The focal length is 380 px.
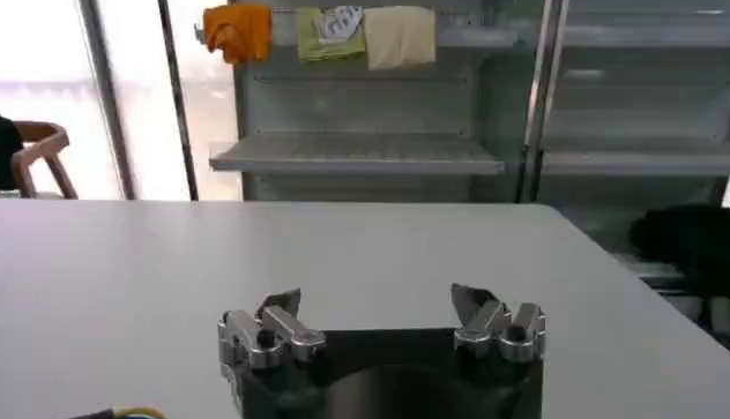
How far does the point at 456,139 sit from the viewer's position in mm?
1459

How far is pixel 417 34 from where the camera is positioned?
1049mm

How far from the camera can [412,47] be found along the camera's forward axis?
1.059 m

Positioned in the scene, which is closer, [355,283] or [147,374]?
[147,374]

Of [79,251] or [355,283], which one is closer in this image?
[355,283]

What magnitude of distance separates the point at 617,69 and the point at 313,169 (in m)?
1.189

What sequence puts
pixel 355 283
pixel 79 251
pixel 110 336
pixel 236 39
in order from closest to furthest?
pixel 110 336
pixel 355 283
pixel 79 251
pixel 236 39

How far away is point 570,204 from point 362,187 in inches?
33.81

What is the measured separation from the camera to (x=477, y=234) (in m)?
0.535

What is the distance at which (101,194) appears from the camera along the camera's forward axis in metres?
1.966

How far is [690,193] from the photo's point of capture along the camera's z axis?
4.999 ft

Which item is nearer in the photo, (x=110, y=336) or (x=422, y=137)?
(x=110, y=336)

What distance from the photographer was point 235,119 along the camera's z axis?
1.725 meters

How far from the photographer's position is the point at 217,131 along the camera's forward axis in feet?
5.776

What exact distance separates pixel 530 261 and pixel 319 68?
3.955 ft

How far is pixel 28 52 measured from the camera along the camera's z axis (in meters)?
1.752

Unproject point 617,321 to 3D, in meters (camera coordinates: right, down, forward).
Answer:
(0.237, 0.105, 0.351)

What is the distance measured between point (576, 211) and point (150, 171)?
77.13 inches

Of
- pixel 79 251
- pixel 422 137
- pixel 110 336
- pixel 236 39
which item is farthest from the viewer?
pixel 422 137

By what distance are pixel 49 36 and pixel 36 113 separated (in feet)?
1.247

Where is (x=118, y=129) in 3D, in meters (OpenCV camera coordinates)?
(-1.163, -0.375, 1.807)

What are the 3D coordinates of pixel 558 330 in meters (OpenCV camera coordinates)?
(0.175, 0.110, 0.340)

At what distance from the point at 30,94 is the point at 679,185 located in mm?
2905
